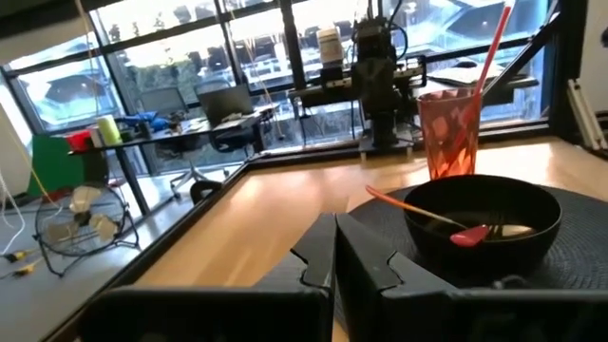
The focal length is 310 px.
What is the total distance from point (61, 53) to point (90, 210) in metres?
2.505

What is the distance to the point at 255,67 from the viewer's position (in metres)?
3.399

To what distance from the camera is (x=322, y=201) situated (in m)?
0.579

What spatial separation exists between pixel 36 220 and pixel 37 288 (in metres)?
0.513

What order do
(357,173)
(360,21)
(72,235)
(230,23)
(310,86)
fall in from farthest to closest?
(230,23) > (72,235) > (310,86) > (357,173) > (360,21)

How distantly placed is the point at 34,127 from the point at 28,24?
129.4cm

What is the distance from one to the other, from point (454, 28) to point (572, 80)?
278.8 cm

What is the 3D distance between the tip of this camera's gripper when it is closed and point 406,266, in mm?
45

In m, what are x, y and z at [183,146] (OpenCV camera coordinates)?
(-1.125, -0.248, 2.804)

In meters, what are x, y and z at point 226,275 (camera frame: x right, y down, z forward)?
(-0.110, 0.140, 0.419)

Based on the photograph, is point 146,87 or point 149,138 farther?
point 146,87

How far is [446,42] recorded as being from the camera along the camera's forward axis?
9.836 ft

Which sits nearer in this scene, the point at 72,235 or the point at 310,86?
the point at 310,86

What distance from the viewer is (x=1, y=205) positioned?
11.291 feet

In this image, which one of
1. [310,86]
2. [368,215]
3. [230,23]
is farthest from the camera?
[230,23]

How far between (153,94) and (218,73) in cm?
76.0

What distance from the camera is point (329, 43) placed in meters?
1.492

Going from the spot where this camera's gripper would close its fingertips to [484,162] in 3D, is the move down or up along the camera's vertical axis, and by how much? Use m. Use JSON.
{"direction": "up", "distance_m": 0.041}

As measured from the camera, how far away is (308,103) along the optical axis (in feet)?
3.779

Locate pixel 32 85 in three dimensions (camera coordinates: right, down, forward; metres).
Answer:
(-3.482, -1.129, 3.868)

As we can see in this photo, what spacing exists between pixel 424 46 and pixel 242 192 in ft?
9.824

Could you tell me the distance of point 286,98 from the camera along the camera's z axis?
3.445m

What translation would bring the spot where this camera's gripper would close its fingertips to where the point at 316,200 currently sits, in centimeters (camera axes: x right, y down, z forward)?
(0.9, 3.3, 48.0)

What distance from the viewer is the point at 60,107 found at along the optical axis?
392.0cm

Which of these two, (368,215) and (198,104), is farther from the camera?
(198,104)

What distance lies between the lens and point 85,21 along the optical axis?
324.9cm

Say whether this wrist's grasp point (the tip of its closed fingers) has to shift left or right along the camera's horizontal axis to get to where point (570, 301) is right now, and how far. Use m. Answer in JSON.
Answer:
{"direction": "right", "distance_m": 0.020}
